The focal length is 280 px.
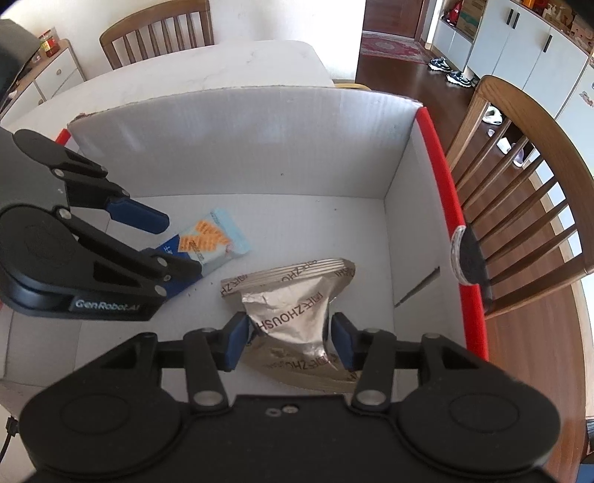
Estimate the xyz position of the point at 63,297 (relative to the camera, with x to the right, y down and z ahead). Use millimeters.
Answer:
(-82, 16, 73)

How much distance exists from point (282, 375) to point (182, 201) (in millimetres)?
179

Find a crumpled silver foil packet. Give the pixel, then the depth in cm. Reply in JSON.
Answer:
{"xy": [286, 297], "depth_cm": 14.3}

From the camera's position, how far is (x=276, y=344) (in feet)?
0.440

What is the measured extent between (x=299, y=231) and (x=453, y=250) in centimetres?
13.4

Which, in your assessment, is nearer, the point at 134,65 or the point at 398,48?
the point at 134,65

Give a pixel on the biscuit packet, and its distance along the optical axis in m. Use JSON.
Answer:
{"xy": [219, 237], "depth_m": 0.208}

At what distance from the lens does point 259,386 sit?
6.90 inches

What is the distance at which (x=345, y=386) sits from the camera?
5.39 inches

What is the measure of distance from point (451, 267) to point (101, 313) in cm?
15.4

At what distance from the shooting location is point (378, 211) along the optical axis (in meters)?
0.233

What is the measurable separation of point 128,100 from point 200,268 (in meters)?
0.358

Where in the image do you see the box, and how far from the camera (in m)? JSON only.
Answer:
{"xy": [241, 148], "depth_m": 0.194}

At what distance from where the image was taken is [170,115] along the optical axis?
0.536 ft

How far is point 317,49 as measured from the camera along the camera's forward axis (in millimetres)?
948

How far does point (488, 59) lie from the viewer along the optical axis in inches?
49.44

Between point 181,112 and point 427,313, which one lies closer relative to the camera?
point 427,313

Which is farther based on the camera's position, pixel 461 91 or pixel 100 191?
pixel 461 91

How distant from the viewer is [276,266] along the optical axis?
0.214 m

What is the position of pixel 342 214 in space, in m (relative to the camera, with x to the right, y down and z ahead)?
(0.044, -0.033, 0.232)
